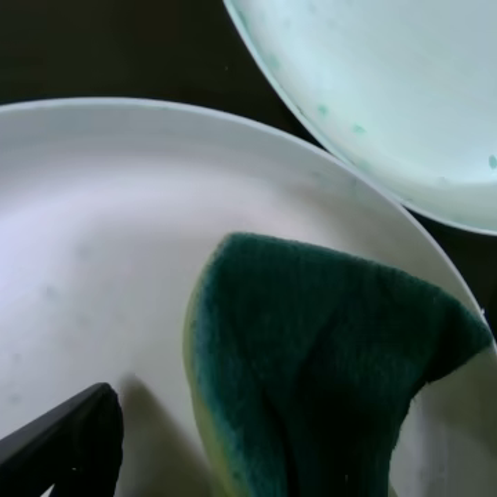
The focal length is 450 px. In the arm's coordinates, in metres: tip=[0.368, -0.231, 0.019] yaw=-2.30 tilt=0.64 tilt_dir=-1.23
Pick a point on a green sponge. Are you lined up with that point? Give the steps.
Green sponge: at (326, 333)
Going straight down, the gripper lands at: (308, 408)
Error right in the picture ≈ 0.000 m
Error up in the picture ≈ 0.017 m
Picture right, in the arm's axes = (cos(yaw), sin(yaw)) = (cos(-2.30), sin(-2.30)) = (-0.666, -0.746)
Picture up, in the arm's axes = (-sin(yaw), cos(yaw)) = (0.746, -0.666)
Move = error right × picture right + error up × picture up = 0.000 × (-0.666, -0.746) + 0.017 × (0.746, -0.666) = (0.013, -0.011) m
Target = tip + move = (0.368, -0.231) + (0.013, -0.011) = (0.381, -0.242) m
Length of the move = √(0.013² + (-0.011)²) = 0.017 m
Lined up (within 0.02 m)? 0.017 < 0.02, so yes
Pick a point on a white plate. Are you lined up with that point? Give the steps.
White plate: at (55, 206)
Going straight down, the gripper lands at: (308, 408)
Error right in the picture ≈ -0.054 m
Error up in the picture ≈ 0.043 m
Picture right, in the arm's axes = (cos(yaw), sin(yaw)) = (cos(-2.30), sin(-2.30)) = (-0.666, -0.746)
Picture up, in the arm's axes = (-sin(yaw), cos(yaw)) = (0.746, -0.666)
Move = error right × picture right + error up × picture up = -0.054 × (-0.666, -0.746) + 0.043 × (0.746, -0.666) = (0.068, 0.012) m
Target = tip + move = (0.368, -0.231) + (0.068, 0.012) = (0.436, -0.219) m
Length of the move = √(0.068² + 0.012²) = 0.069 m
Lined up (within 0.02 m)? 0.069 ≥ 0.02, so no
